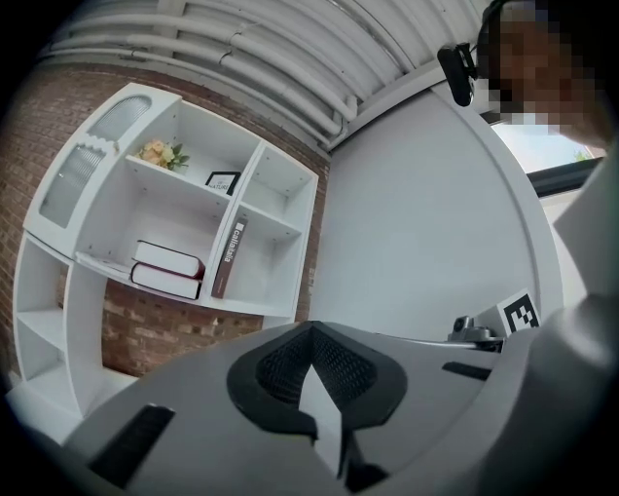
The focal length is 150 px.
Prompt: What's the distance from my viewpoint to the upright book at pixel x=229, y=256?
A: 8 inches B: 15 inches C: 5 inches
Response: B

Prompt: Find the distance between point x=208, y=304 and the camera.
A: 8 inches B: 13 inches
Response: B

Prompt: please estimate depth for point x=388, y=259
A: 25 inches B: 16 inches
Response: A

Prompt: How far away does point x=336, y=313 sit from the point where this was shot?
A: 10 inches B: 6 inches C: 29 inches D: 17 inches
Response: C

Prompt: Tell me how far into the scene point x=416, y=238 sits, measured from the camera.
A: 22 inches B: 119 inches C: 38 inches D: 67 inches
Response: A

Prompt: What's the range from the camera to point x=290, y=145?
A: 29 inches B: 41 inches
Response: B

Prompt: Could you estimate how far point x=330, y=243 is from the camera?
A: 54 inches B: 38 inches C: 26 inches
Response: B

